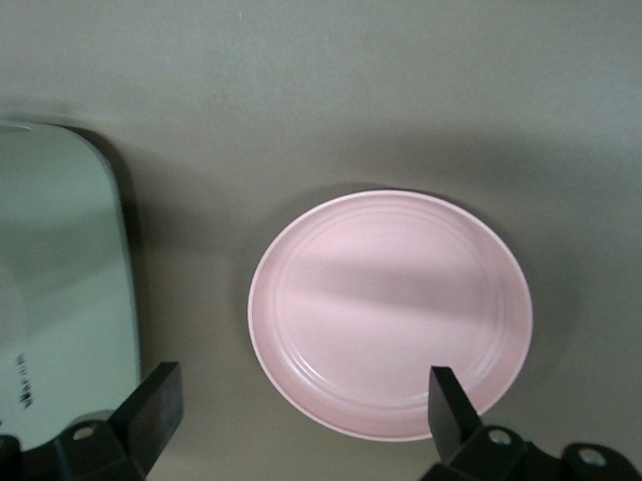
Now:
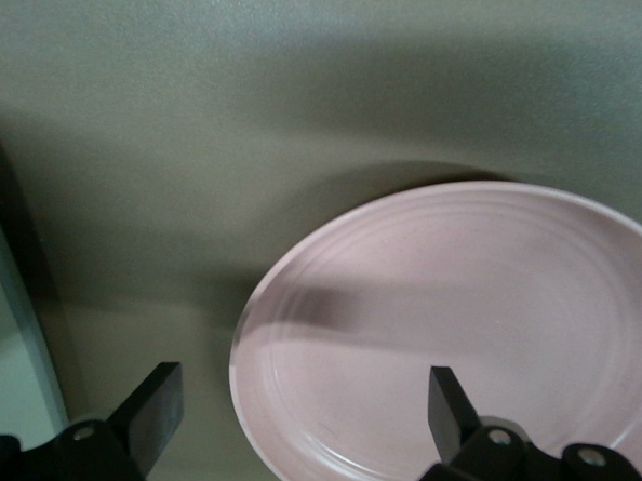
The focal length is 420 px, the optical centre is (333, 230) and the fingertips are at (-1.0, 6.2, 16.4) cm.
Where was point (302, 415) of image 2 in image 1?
[291, 347]
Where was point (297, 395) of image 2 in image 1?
[290, 334]
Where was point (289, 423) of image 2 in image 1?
[283, 351]
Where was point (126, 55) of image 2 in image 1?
[205, 123]
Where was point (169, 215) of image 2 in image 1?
[218, 209]
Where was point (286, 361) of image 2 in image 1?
[283, 308]
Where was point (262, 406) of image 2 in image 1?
[266, 336]
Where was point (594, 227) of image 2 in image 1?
[469, 231]
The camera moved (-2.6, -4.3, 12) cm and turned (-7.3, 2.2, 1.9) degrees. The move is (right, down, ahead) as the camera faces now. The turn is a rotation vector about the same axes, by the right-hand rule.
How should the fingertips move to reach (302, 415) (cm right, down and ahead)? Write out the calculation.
In image 1: (291, 347)
Lens distortion: small
Corrected for the turn = (291, 347) rotated by (7.3, -2.2, -1.9) degrees = (279, 293)
Parallax in y = 293 - 415 = -122 px
Pixels from centre = 293 - 230 = 63 px
Depth = (focal length * move down - pixels from centre * move ahead) / parallax = (420 * (-4.3) - 63 * 12) / (-122) = (-1806 - 756) / (-122) = -2562 / (-122) = 21.0 cm
Right of the camera = (x - centre x) * depth / focal length = (302 - 333) * 21.0 / 420 = -1.6 cm
Down from the camera = (y - centre y) * depth / focal length = (415 - 230) * 21.0 / 420 = 9.2 cm
From the fingertips = (right, down, depth) - fingertips = (-1.6, 9.2, 21.0) - (-1.0, 6.2, 16.4) = (-0.6, 3.0, 4.6) cm
Would closing now pinch that exact spot? no
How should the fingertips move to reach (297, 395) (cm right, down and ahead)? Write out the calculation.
In image 1: (290, 334)
Lens distortion: small
Corrected for the turn = (290, 334) rotated by (7.3, -2.2, -1.9) degrees = (277, 281)
Parallax in y = 281 - 395 = -114 px
Pixels from centre = 281 - 230 = 51 px
Depth = (focal length * move down - pixels from centre * move ahead) / parallax = (420 * (-4.3) - 51 * 12) / (-114) = (-1806 - 612) / (-114) = -2418 / (-114) = 21.2 cm
Right of the camera = (x - centre x) * depth / focal length = (297 - 333) * 21.2 / 420 = -1.8 cm
Down from the camera = (y - centre y) * depth / focal length = (395 - 230) * 21.2 / 420 = 8.3 cm
From the fingertips = (right, down, depth) - fingertips = (-1.8, 8.3, 21.2) - (-1.0, 6.2, 16.4) = (-0.8, 2.1, 4.8) cm
Would closing now pinch that exact spot? no
